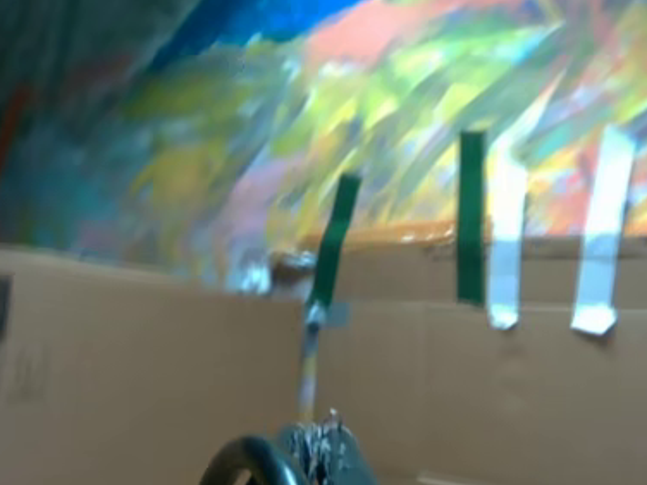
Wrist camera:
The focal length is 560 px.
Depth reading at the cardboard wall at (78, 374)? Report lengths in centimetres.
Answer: 61.0
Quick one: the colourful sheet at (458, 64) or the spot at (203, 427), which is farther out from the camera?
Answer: colourful sheet at (458, 64)
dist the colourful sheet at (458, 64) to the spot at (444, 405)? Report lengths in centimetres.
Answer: 60.9
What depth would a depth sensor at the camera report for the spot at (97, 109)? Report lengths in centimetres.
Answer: 145.7
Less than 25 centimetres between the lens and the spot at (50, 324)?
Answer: no
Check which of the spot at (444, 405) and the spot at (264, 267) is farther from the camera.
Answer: spot at (264, 267)
